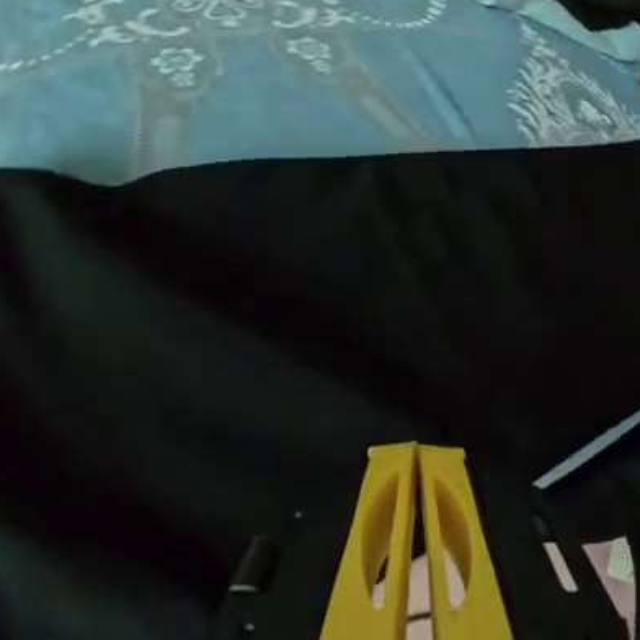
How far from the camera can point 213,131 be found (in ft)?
1.491

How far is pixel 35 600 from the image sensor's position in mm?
245

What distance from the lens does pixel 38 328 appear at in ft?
1.057

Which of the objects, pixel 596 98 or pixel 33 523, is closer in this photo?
pixel 33 523

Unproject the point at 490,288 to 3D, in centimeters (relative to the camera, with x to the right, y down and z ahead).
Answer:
(15.7, -3.5, 42.0)

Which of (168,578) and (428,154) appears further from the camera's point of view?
(428,154)

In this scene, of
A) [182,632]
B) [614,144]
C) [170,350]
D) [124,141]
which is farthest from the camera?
[614,144]

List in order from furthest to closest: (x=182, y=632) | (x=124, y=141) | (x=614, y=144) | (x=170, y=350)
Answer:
1. (x=614, y=144)
2. (x=124, y=141)
3. (x=170, y=350)
4. (x=182, y=632)

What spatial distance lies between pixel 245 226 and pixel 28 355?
7.52 inches

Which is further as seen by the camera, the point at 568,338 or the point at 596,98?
the point at 596,98

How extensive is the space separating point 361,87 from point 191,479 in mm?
460

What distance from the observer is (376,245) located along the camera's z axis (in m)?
0.405

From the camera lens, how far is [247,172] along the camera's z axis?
0.403 metres

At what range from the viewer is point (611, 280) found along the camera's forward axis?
1.605ft

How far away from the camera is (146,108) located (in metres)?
0.454

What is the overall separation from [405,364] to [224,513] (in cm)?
18.3

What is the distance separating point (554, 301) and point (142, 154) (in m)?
0.425

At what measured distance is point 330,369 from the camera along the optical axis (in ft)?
1.169

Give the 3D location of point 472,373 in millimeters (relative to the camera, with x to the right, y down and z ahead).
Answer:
(131, 42, 383)

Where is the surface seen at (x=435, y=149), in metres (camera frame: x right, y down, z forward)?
(0.120, -0.199, 0.513)

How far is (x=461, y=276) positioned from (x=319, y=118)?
0.232 meters

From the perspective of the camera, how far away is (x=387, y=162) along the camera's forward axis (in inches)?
17.82

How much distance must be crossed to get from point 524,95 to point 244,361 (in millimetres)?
572
